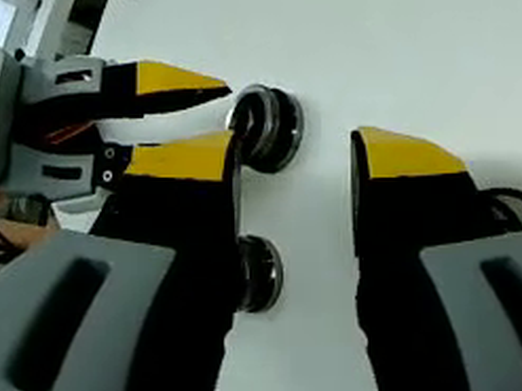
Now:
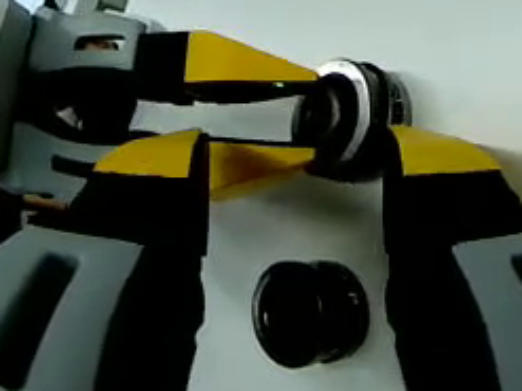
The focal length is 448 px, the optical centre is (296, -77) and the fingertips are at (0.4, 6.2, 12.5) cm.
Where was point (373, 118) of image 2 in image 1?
[275, 126]
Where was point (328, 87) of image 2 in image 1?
[246, 103]
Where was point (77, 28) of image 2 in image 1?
[56, 68]
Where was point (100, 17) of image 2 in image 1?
[72, 59]
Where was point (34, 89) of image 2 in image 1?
[25, 118]
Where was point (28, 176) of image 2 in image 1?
[23, 183]
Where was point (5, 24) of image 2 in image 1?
[3, 68]
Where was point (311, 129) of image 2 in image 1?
[235, 131]
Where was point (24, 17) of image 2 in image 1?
[14, 64]
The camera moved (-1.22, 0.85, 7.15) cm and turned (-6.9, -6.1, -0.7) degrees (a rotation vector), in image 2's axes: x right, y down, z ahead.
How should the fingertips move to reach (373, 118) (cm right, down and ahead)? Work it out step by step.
Match in image 1: (275, 126)
Lens distortion: too large to triangulate
Depth by eye ≈ 12.4 cm
Right of the camera ≈ 2.3 cm
Down from the camera ≈ 5.9 cm
From the fingertips = (right, down, depth) − fingertips = (2.3, 5.9, 12.4) − (0.4, 6.2, 12.5) = (1.9, -0.3, -0.1) cm
Between the fingers? yes
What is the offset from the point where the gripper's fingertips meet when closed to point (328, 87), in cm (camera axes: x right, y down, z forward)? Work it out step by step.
Match in image 1: (246, 103)
Lens distortion: too large to triangulate
Depth by eye ≈ 13.9 cm
Right of the camera ≈ 1.1 cm
Down from the camera ≈ 5.4 cm
From the fingertips = (right, down, depth) − fingertips = (1.1, 5.4, 13.9) − (0.4, 6.2, 12.5) = (0.7, -0.8, 1.4) cm
Between the fingers? maybe
